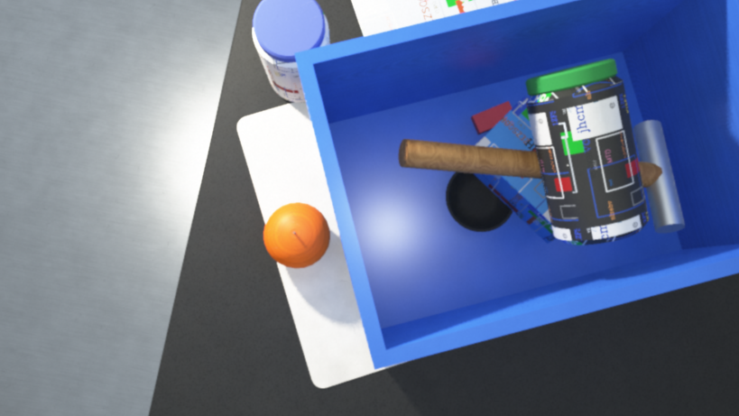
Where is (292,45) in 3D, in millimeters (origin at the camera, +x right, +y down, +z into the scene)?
(-70, -149, 622)

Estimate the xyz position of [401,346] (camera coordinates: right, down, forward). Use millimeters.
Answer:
(25, 108, 527)

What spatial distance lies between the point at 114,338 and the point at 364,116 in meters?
1.02

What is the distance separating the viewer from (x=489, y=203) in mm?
757

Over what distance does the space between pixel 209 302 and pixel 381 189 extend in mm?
226

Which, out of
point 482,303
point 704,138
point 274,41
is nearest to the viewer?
point 274,41

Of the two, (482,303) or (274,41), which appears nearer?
(274,41)

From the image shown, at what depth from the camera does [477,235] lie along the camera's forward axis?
0.76 meters

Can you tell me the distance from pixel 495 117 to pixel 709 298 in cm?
31.4

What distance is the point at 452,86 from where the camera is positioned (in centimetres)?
74.0

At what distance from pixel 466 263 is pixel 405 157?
213 millimetres

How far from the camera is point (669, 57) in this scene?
0.69 metres

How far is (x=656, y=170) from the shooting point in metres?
0.65

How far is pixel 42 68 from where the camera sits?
1.58m

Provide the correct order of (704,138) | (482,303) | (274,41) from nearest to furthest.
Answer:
1. (274,41)
2. (704,138)
3. (482,303)

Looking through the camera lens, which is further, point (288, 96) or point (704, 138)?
point (288, 96)

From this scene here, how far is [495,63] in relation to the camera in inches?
27.30

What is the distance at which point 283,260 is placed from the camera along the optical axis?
700 mm

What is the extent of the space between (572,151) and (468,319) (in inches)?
6.68

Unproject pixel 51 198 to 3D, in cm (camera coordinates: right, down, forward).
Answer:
(-72.3, -2.1, 154.5)

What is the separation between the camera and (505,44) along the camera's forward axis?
2.086 feet

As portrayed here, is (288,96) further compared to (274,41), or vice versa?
(288,96)

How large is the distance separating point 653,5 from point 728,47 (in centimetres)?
8.0
